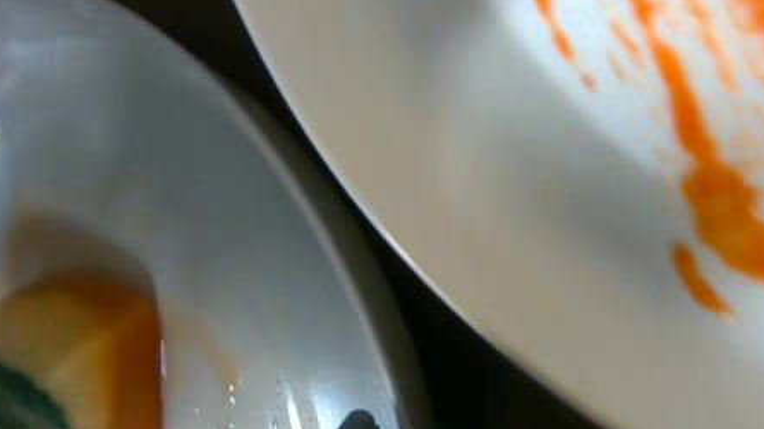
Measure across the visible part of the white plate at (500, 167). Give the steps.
Real size ≈ 4.5 cm
Opposite edges: (506, 354), (723, 16)
Size in the image = √((723 − 506)² + (354 − 16)²) = 402 px
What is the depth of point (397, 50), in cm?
7.2
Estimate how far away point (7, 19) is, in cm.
13.0
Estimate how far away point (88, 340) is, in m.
0.124
